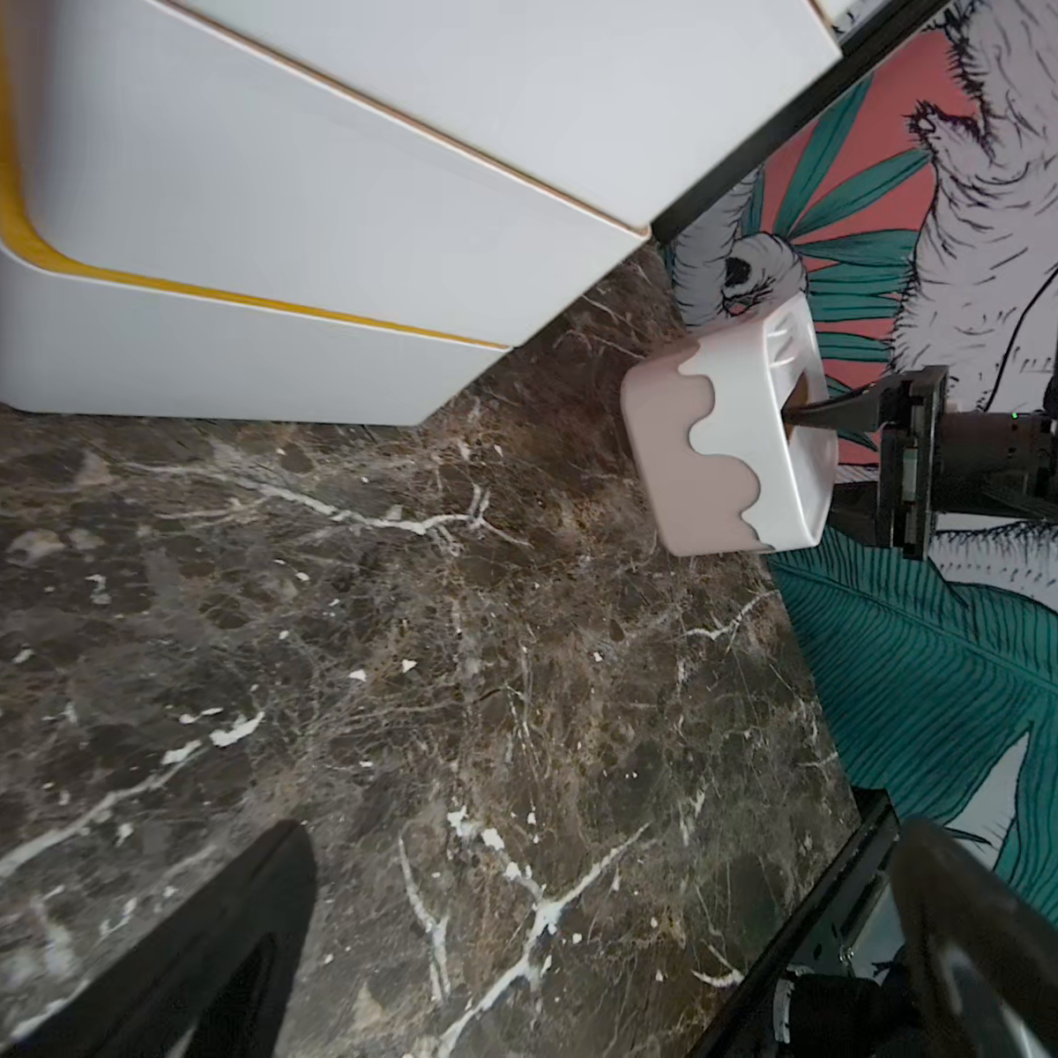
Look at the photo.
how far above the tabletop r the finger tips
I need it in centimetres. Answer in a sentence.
The drop is 21.9 centimetres.
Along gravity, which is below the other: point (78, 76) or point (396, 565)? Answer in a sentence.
Point (396, 565) is lower.
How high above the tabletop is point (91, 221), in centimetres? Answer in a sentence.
Its height is 11.4 centimetres.
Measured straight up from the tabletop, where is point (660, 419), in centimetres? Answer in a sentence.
Its height is 13.1 centimetres.
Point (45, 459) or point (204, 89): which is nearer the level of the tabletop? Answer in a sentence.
It's point (45, 459).
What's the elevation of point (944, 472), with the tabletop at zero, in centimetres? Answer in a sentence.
It's 23.4 centimetres up.
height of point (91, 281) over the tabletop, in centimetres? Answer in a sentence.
It's 9.2 centimetres up.
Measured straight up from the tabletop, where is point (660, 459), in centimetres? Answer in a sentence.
It's 11.9 centimetres up.
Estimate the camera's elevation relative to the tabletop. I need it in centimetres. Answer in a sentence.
It's 29.6 centimetres up.
